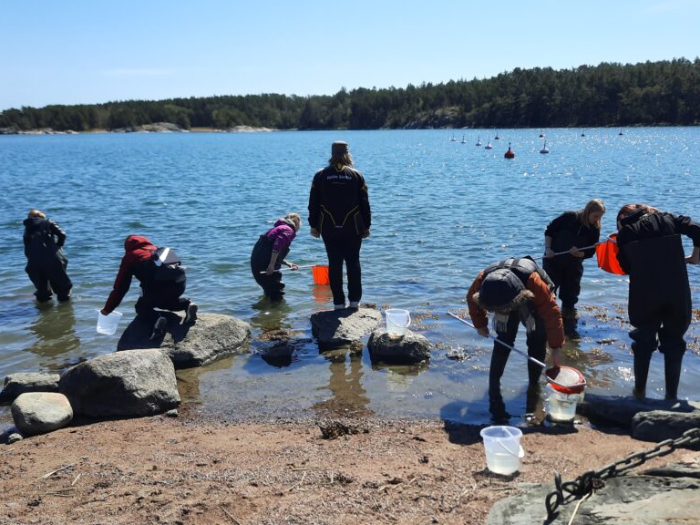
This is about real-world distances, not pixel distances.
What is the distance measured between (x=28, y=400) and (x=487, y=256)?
10281 millimetres

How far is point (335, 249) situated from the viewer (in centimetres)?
906

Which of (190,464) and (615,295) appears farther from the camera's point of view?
(615,295)

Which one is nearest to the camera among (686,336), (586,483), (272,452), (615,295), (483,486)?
(586,483)

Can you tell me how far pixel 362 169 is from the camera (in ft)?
146

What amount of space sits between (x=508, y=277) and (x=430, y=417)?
5.50 ft

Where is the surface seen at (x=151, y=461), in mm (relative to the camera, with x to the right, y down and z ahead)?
(-1604, 1612, 5491)

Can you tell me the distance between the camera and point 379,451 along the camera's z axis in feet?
18.2

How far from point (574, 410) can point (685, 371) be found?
226 cm

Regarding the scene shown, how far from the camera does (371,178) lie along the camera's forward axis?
3655 centimetres

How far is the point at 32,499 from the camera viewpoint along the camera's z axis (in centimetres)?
483

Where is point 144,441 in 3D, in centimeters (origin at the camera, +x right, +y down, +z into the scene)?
(-183, 160, 605)

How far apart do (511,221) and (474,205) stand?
4058mm

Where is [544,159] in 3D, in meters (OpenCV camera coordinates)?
(14.11, -7.50, 48.78)

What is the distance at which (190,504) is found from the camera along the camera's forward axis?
4589mm

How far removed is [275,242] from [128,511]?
619cm

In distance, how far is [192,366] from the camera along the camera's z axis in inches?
326

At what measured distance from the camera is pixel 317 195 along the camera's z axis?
29.0 ft

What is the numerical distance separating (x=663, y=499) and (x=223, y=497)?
2.80 metres

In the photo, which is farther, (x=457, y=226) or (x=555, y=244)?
(x=457, y=226)

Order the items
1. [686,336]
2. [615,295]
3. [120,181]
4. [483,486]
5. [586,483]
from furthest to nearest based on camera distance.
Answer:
1. [120,181]
2. [615,295]
3. [686,336]
4. [483,486]
5. [586,483]

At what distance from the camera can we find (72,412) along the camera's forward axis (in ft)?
22.3
